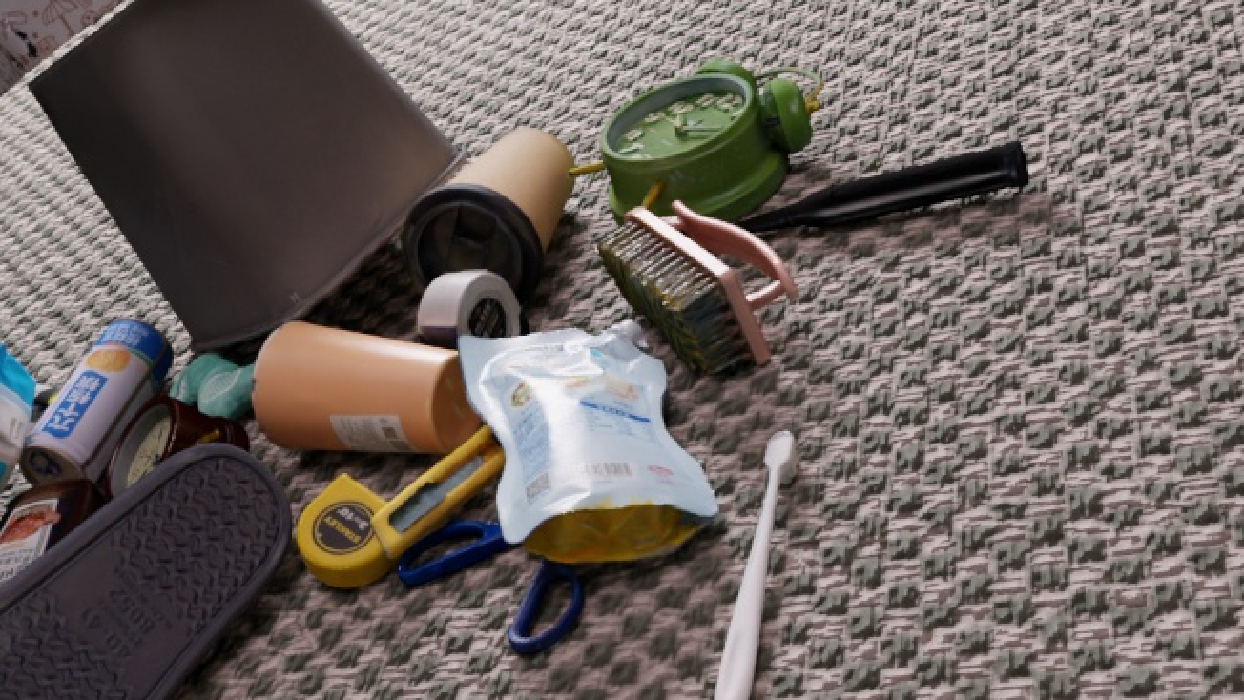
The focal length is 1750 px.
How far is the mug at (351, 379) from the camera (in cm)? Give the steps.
Opposite edges: (252, 407), (479, 417)
Physical size across the line of sight ≈ 13.3 cm
Size in pixels = sqrt((479 - 252)^2 + (417 - 407)^2) = 227 px
Distance = focal length * physical size / size in pixels = 1750 * 13.3 / 227 = 102.5 cm
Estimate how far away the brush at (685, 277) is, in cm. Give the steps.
Opposite edges: (626, 214), (770, 359)
Physical size across the line of sight ≈ 11.6 cm
Size in pixels = sqrt((770 - 626)^2 + (359 - 214)^2) = 204 px
Distance = focal length * physical size / size in pixels = 1750 * 11.6 / 204 = 99.5 cm
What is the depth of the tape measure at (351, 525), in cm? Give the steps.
Opposite edges: (345, 474), (345, 590)
Physical size across the line of sight ≈ 6.3 cm
Size in pixels = 590 - 474 = 116 px
Distance = focal length * physical size / size in pixels = 1750 * 6.3 / 116 = 95.0 cm
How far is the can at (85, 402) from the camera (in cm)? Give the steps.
Opposite edges: (149, 325), (34, 487)
Physical size across the line of sight ≈ 13.3 cm
Size in pixels = sqrt((149 - 34)^2 + (487 - 325)^2) = 199 px
Distance = focal length * physical size / size in pixels = 1750 * 13.3 / 199 = 117.0 cm
